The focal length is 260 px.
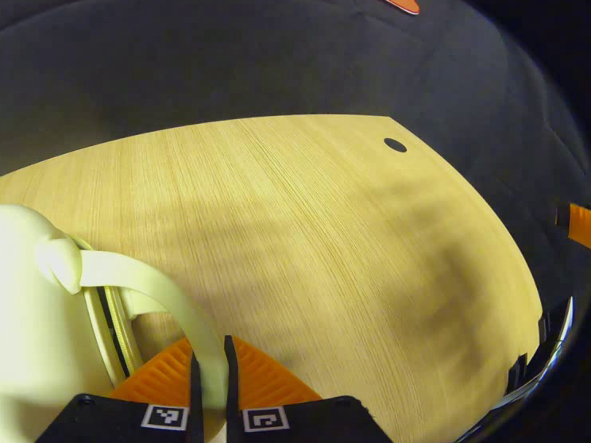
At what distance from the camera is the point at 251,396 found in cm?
7.9

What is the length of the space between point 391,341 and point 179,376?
0.715 ft

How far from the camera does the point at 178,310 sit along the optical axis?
0.113 meters

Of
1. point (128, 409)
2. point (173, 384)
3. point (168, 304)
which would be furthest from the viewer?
point (168, 304)

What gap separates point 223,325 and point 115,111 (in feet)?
1.322

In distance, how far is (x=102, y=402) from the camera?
4.5cm

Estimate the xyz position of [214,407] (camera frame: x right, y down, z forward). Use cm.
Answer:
(-2.7, 9.2, 7.9)

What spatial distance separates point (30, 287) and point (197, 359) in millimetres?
100

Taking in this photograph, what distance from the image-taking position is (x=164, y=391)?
70mm

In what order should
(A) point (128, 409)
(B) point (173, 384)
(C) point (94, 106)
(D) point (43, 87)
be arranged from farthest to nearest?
(C) point (94, 106) → (D) point (43, 87) → (B) point (173, 384) → (A) point (128, 409)

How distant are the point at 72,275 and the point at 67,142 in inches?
15.10

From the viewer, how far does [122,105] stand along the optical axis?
0.994ft

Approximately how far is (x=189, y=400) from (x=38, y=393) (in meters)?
0.091

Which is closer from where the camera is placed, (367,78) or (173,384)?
(173,384)

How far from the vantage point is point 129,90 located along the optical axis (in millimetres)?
288

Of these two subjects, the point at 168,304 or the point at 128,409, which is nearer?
the point at 128,409

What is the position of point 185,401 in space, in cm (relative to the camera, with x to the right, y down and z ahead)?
(-3.5, 7.8, 6.7)

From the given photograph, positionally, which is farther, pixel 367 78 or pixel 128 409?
pixel 367 78

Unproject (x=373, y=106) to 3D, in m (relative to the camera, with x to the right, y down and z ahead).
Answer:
(0.223, -0.324, 0.575)

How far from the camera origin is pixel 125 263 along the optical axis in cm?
11.7

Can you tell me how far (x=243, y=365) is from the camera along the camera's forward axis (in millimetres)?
103

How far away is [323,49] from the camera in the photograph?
0.380 m

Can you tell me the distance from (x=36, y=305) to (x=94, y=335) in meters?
0.045
